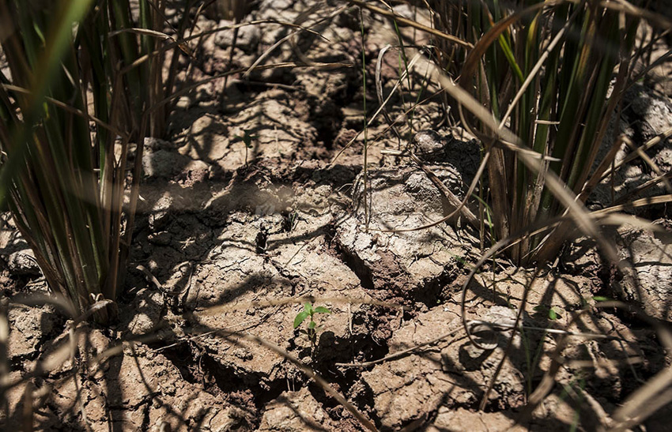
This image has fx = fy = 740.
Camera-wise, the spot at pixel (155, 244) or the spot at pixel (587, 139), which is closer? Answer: the spot at pixel (587, 139)
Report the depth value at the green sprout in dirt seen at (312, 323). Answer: around 21 inches
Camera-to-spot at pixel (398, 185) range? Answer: around 24 inches
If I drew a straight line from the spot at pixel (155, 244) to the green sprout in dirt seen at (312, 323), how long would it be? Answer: around 6 inches
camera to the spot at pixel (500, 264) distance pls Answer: around 23 inches
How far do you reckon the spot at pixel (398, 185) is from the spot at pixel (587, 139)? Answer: around 6 inches
